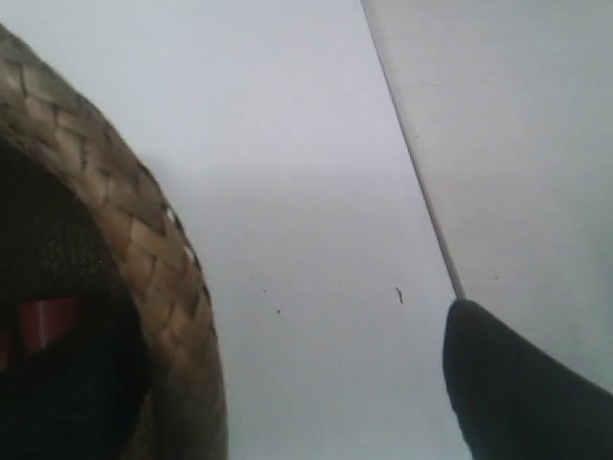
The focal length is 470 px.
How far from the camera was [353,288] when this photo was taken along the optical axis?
0.39 meters

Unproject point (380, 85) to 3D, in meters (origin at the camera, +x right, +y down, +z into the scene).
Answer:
(0.079, -0.129, 0.494)

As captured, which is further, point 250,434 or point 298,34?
point 298,34

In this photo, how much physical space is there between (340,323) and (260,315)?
64mm

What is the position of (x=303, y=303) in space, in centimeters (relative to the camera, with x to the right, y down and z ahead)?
(-0.1, 7.4, 37.2)

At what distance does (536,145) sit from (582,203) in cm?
7.4

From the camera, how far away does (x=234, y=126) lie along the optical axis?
429 mm

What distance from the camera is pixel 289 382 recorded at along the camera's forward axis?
1.128 feet

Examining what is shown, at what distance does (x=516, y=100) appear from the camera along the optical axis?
1.707ft

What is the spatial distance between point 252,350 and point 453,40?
415 millimetres

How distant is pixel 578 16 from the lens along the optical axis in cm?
60.2

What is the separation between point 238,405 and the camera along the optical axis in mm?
330

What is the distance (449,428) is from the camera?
35.5 centimetres

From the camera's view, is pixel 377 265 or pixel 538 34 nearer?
pixel 377 265

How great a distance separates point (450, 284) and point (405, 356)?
78mm

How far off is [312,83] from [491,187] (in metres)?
0.20

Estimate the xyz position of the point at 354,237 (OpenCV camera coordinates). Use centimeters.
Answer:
(4.3, 2.4, 40.8)

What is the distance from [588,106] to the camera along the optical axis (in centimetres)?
53.1

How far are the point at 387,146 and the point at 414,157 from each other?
2.9 cm

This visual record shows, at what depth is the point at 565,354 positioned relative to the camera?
40.1 centimetres
